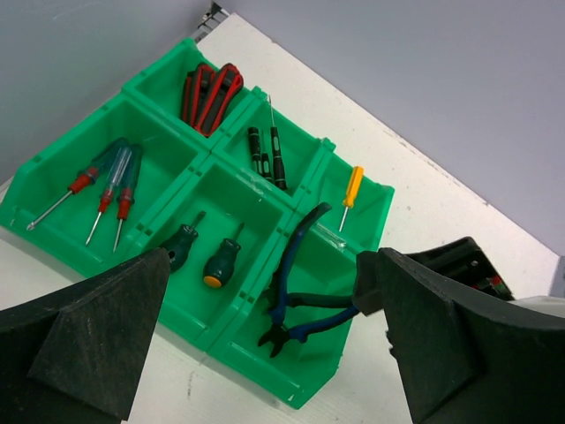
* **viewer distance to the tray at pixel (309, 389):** 14 inches
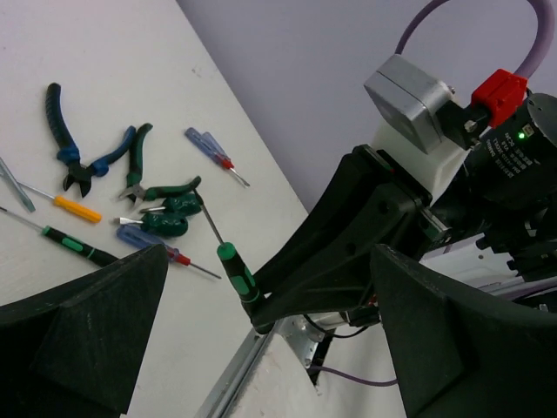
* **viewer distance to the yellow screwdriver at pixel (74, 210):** 15 inches
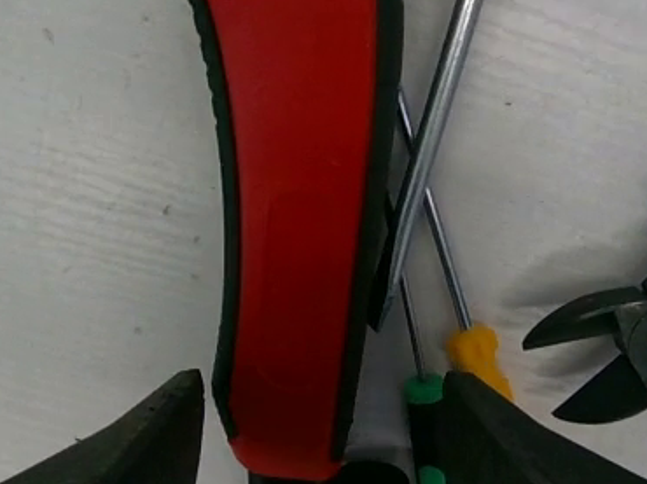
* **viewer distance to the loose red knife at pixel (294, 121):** 5 inches
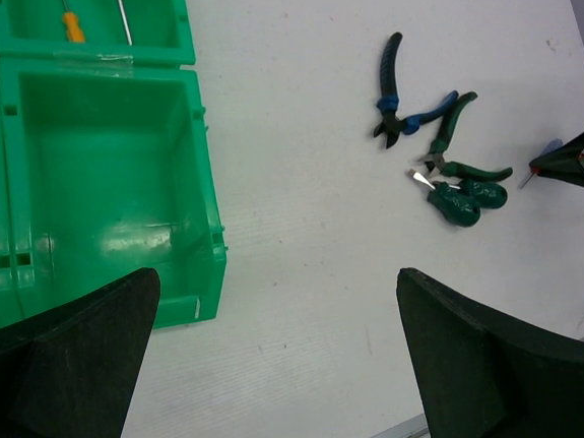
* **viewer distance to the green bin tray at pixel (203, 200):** 11 inches
